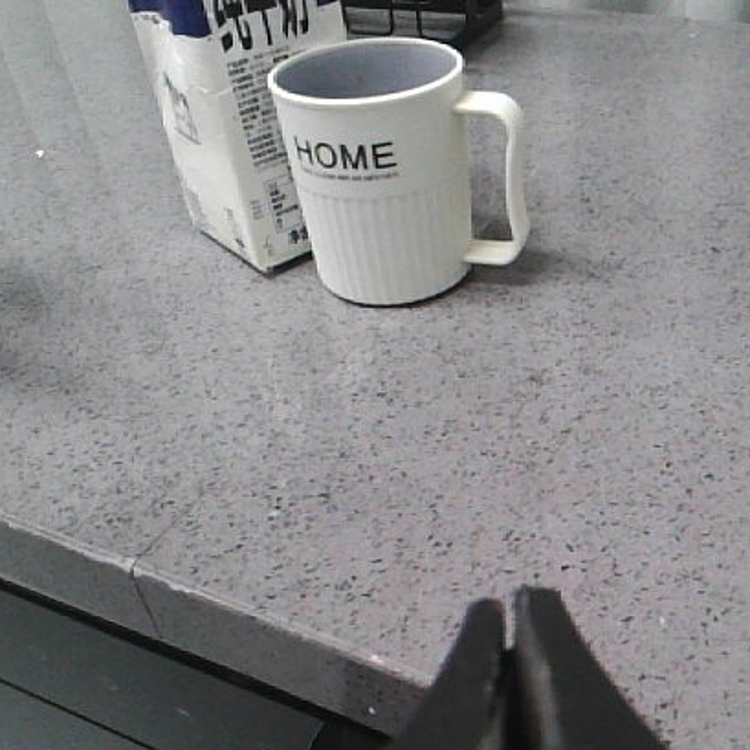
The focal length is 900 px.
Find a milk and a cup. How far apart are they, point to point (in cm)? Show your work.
Milk: pixel (220, 129), depth ≈ 39.3 cm
Cup: pixel (386, 175), depth ≈ 37.1 cm
Gap in the image plane ≈ 7.8 cm
Depth gap = 39.3 - 37.1 = 2.2 cm
Total distance = √(gap in the image plane² + depth gap²) = √(7.8² + 2.2²) = 8.1 cm
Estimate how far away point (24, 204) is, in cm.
52.0
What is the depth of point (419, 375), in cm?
37.7
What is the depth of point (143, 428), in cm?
35.7
